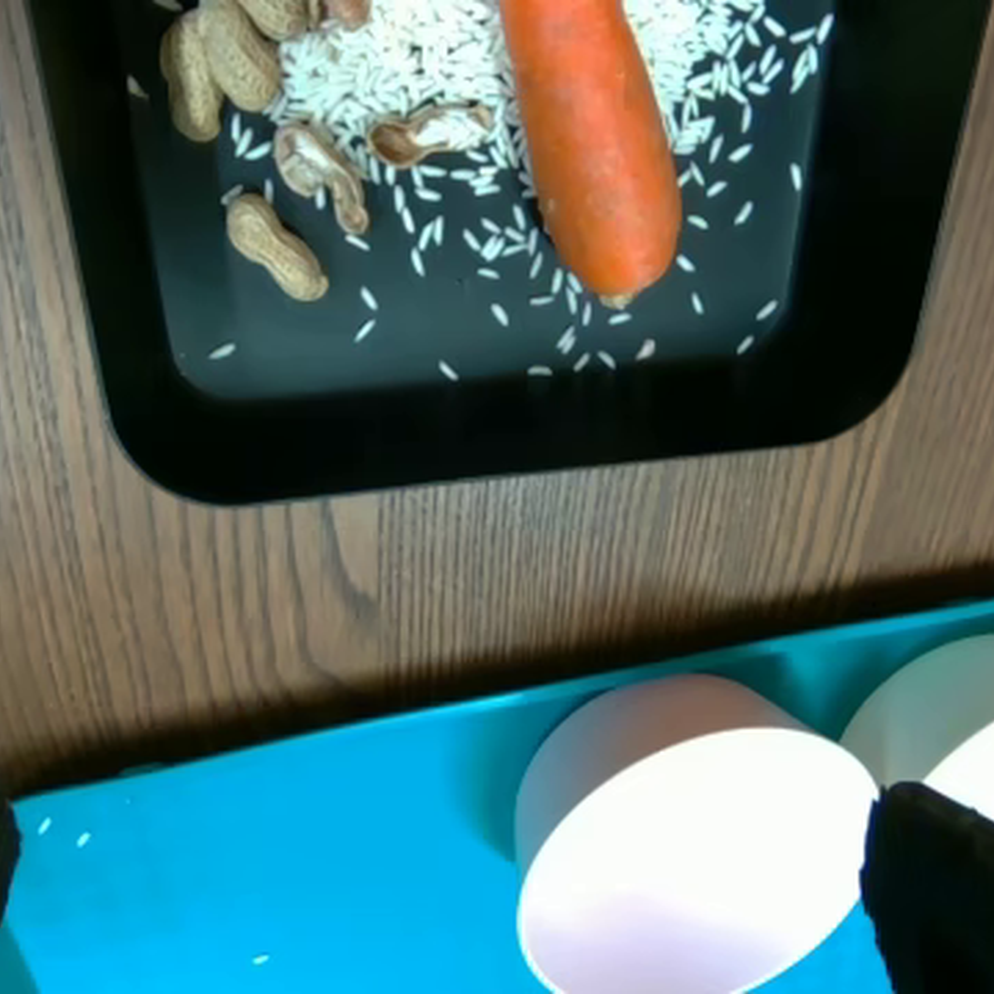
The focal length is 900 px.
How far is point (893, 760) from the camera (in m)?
0.303
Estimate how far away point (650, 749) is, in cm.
25.3
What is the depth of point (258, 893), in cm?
30.4
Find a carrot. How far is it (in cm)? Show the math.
Position in the image: (595, 128)
Edges: (531, 159), (663, 129)
Span in pixels = √((663 − 531)² + (159 − 129)²) = 135 px
True span ≈ 2.9 cm
Depth = focal length × true span ÷ span in pixels = 900 × 2.9 ÷ 135 = 19.3 cm
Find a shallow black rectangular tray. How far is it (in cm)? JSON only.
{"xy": [324, 423], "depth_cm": 22.8}
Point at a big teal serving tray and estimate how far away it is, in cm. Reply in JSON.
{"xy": [288, 865], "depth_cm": 30.1}
